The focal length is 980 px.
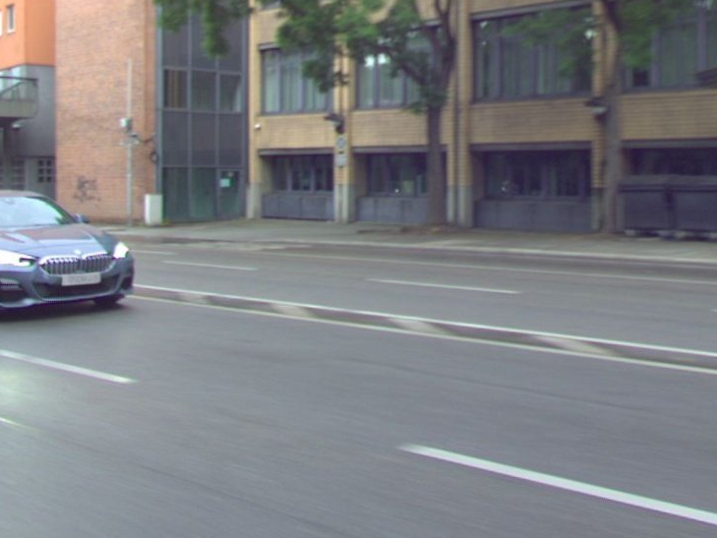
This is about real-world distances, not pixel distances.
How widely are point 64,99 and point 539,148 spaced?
22509 millimetres

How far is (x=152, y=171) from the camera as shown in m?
38.6

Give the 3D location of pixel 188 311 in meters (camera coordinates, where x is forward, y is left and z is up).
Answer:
(11.78, 1.95, -0.45)

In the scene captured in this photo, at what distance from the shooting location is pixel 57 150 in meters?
43.6

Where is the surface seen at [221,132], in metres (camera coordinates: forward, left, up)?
(40.41, 5.50, 5.44)

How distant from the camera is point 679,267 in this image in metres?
18.1

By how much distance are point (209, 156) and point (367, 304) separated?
29.1m

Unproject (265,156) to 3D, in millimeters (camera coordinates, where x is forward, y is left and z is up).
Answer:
(40677, 3784, 4511)

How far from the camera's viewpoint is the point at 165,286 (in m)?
15.1

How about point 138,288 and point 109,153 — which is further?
point 109,153

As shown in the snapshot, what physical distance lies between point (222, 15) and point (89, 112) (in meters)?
14.7

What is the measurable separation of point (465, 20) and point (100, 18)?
53.7ft

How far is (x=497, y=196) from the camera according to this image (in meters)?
33.6

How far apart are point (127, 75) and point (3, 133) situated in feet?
48.7

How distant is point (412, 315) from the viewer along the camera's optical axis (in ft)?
35.9

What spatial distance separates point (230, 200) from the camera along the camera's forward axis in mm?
42674

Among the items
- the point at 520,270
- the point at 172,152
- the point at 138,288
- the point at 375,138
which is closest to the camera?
the point at 138,288

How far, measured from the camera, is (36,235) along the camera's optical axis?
12920 millimetres

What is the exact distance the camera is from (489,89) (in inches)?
1270

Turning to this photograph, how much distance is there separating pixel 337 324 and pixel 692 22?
19927 mm

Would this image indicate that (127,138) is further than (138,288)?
Yes

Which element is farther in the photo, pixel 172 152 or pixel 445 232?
pixel 172 152

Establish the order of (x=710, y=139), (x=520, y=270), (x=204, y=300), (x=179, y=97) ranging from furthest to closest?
1. (x=179, y=97)
2. (x=710, y=139)
3. (x=520, y=270)
4. (x=204, y=300)
